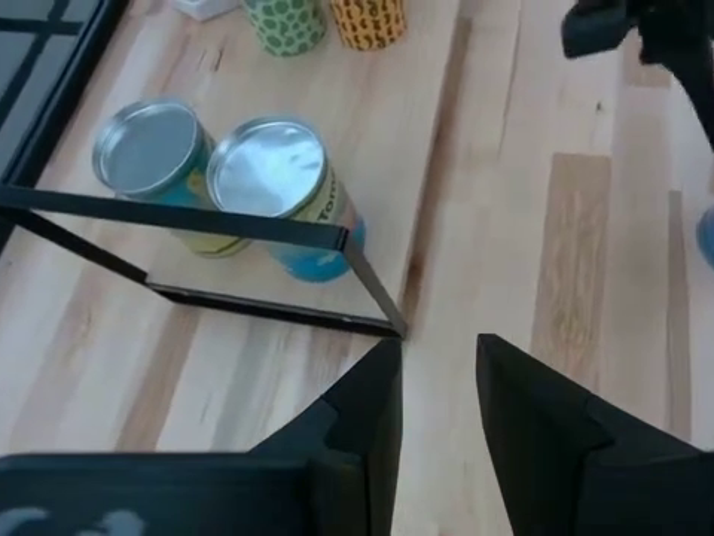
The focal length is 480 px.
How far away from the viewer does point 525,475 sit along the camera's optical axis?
74 millimetres

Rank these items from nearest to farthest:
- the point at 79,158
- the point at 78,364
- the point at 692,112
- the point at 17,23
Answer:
the point at 692,112, the point at 78,364, the point at 79,158, the point at 17,23

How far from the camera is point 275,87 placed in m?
0.43

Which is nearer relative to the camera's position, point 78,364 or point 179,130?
point 179,130

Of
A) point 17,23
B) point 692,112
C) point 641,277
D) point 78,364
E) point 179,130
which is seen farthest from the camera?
point 17,23

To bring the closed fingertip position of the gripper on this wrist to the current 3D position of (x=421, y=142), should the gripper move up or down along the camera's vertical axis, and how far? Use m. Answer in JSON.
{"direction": "up", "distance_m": 0.118}

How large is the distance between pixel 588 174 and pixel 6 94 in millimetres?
2292

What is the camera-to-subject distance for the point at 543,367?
84 millimetres

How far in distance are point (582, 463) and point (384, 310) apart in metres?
0.24

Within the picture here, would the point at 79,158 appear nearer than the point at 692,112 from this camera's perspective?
No

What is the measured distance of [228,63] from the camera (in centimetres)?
51.5

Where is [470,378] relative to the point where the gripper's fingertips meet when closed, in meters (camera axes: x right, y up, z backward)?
(0.064, -0.060, -0.234)

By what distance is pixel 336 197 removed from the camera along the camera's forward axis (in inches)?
11.12

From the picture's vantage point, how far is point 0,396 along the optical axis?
42.6cm

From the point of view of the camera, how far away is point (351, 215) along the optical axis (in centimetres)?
31.2

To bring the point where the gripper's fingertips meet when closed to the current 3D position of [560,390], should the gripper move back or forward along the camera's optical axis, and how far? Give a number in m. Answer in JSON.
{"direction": "back", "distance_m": 0.034}

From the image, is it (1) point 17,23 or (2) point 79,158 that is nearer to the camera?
(2) point 79,158

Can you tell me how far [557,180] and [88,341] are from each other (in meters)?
0.42

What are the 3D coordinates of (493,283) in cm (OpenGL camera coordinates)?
(10.5, -1.2, -36.4)

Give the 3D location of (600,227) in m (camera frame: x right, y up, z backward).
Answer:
(0.190, 0.032, -0.361)

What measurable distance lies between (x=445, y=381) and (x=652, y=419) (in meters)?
0.14

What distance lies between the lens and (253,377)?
381mm

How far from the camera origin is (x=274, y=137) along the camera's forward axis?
0.920ft

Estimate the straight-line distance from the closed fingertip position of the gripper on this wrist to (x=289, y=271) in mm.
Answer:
249

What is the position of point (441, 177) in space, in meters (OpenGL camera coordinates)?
(0.073, 0.077, -0.408)

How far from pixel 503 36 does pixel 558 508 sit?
0.48m

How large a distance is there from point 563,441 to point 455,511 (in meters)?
0.29
